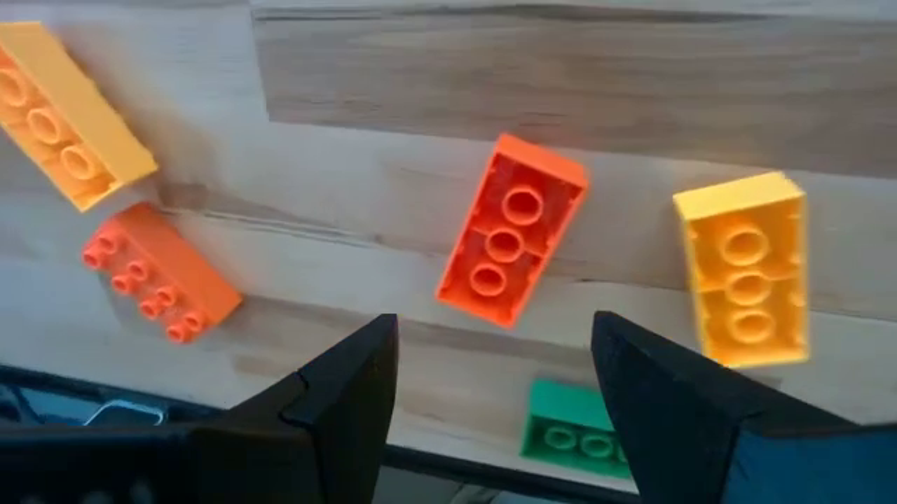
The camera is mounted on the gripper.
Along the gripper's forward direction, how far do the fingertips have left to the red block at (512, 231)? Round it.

2 in.

